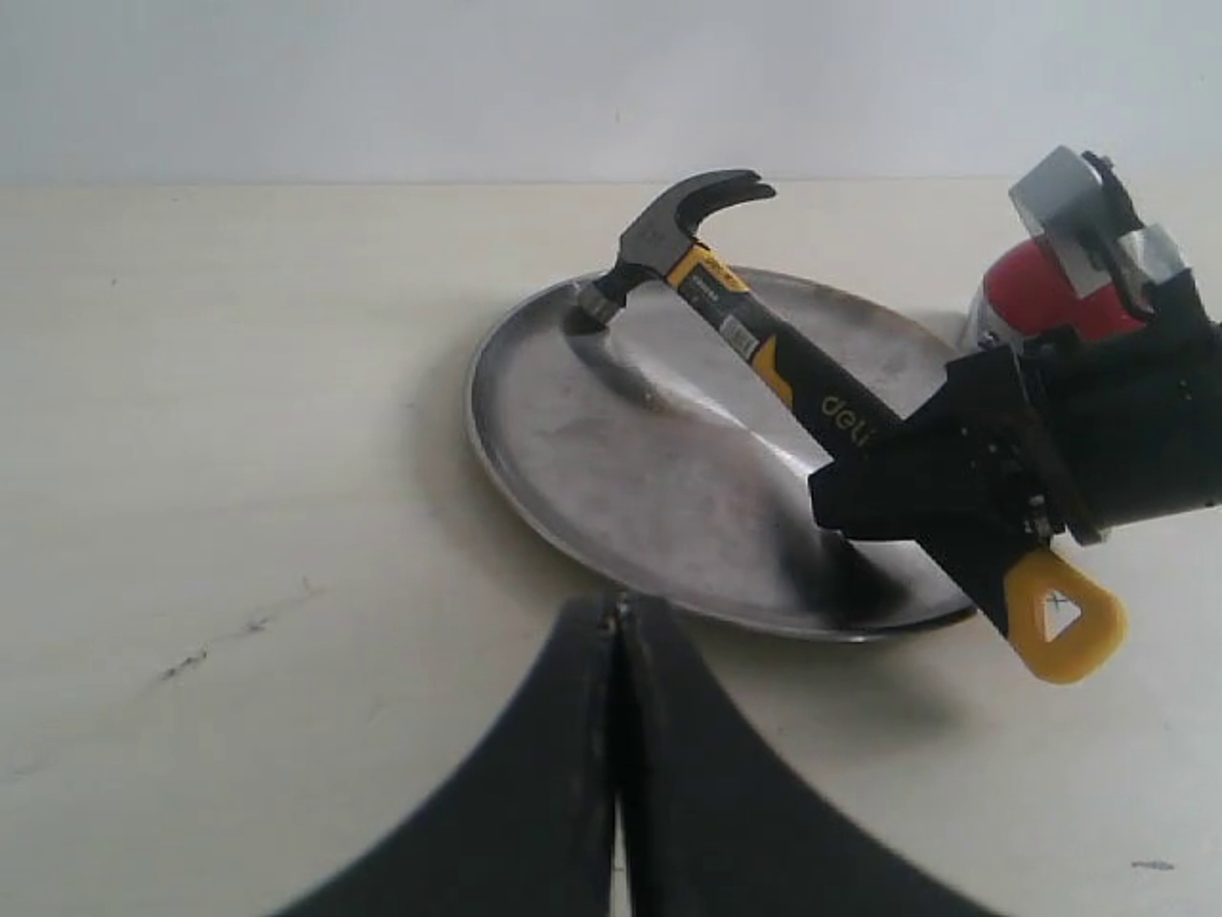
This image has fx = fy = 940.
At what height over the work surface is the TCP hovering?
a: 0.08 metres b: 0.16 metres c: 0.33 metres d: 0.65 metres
b

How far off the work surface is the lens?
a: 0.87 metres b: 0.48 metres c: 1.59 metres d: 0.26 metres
d

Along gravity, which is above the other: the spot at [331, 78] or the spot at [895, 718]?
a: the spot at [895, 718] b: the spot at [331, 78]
b

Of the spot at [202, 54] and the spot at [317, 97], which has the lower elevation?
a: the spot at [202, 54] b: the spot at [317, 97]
b

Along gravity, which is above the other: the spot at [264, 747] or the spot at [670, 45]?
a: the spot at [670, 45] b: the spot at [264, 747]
a

